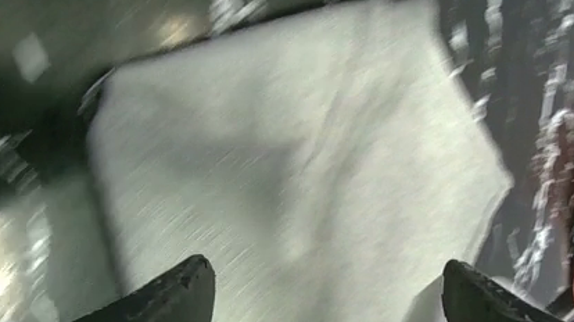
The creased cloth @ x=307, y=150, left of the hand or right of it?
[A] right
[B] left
[B] left
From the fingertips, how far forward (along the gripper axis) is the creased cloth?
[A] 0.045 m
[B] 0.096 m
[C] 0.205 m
[B] 0.096 m
